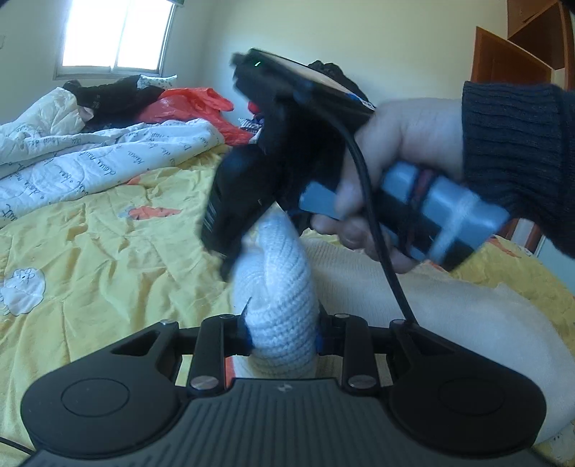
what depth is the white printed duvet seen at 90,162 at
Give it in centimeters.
It's about 36.5 centimetres away.
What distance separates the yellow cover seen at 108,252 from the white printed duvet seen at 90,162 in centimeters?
That's roughly 24.0 centimetres.
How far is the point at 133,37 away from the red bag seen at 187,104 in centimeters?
Close to 158.0 centimetres.
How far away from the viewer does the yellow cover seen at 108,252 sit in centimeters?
24.6 centimetres, roughly.
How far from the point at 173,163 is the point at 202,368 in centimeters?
It's about 52.2 centimetres.
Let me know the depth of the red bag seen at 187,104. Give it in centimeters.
Around 85.0 centimetres.
